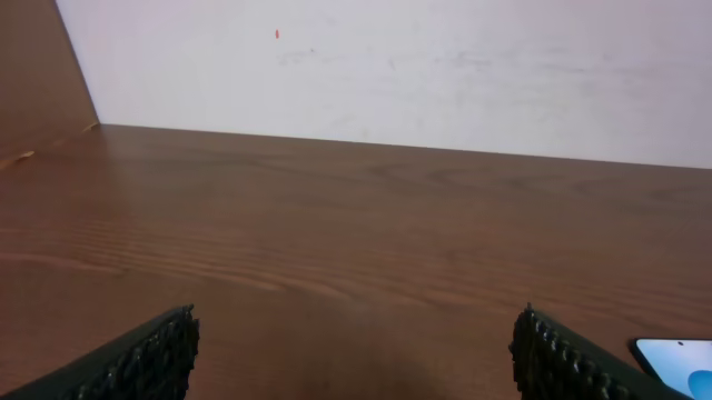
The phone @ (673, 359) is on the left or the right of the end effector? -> right
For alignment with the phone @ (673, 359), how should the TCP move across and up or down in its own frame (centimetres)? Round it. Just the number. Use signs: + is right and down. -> [23, 15]
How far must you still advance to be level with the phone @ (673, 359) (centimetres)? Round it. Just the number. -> 12
